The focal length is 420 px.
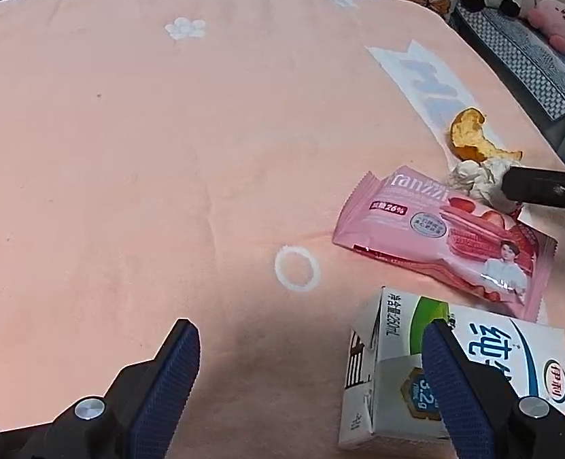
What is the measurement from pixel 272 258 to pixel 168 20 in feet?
0.901

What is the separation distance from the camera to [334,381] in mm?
183

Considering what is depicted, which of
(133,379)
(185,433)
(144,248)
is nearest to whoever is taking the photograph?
(133,379)

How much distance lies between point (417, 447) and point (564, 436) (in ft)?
0.297

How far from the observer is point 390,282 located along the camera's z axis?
22.3 cm

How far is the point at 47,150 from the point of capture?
235 millimetres

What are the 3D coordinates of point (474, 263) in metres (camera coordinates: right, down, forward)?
(0.098, 0.018, 0.199)

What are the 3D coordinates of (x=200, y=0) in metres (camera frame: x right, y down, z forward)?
(-0.091, -0.242, 0.392)

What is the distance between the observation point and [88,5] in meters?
0.356

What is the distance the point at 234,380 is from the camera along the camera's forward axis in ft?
0.577

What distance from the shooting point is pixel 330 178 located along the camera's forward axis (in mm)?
263

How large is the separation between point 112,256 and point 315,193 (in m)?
0.123

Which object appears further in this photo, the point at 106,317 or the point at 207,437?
the point at 106,317

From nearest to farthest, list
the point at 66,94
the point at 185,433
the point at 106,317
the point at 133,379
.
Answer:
the point at 133,379 → the point at 185,433 → the point at 106,317 → the point at 66,94

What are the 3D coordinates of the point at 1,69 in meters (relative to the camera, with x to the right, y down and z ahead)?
(-0.240, -0.132, 0.276)

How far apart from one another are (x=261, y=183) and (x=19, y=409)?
0.182m

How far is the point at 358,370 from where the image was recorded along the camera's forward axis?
169mm

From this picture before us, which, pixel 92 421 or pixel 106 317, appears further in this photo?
pixel 106 317

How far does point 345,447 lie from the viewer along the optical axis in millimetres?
159

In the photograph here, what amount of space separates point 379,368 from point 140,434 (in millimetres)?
99

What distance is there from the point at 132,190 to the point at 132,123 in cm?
6.0

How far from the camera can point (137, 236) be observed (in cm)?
21.1
